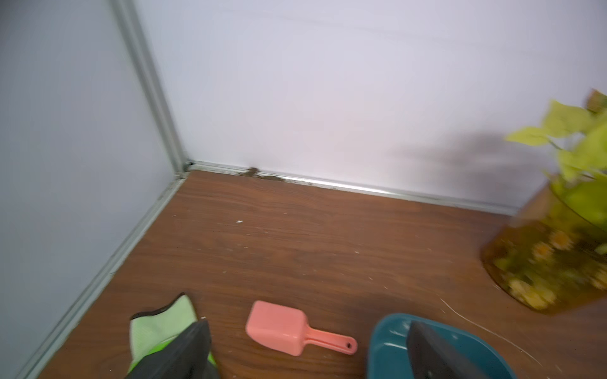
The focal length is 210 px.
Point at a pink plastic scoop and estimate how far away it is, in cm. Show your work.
Pixel: (279, 328)
Edges: (248, 317), (356, 351)
Span in pixels = √((356 - 248)² + (351 - 317)²) = 113 px
True span ≈ 15.3 cm
Distance = focal length · true span / span in pixels = 210 · 15.3 / 113 = 28.4 cm
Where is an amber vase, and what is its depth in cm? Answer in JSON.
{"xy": [544, 258], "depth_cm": 32.5}
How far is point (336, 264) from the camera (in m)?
0.389
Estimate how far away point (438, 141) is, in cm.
47.8
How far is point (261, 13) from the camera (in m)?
0.361
